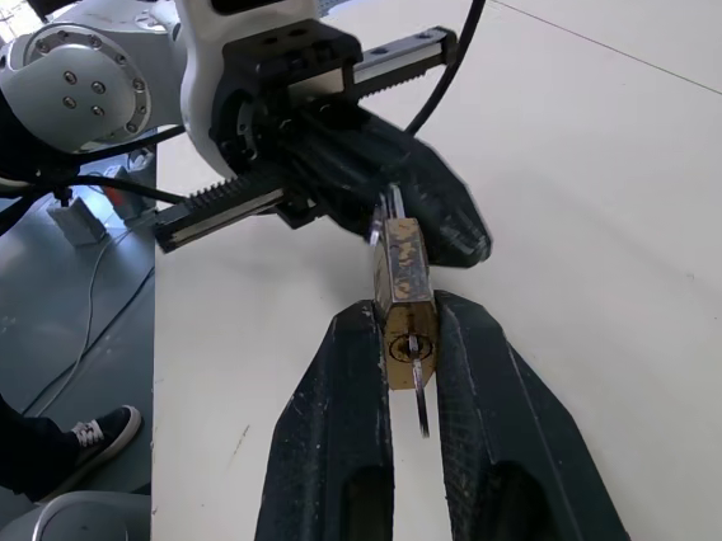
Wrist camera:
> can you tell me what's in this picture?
a dark two-fingered gripper is holding a brass padlock with a key in it over a white table, with another robot arm's gripper at the shackle end and someone's shoe visible on the floor to the left.
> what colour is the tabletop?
the tabletop is white.
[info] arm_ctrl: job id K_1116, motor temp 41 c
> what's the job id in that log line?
the job id is K_1116.
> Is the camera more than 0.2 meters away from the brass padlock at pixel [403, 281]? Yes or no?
no
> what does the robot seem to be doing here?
it looks like two robot grippers are handling a padlock with a key in it, maybe to lock or unlock it.
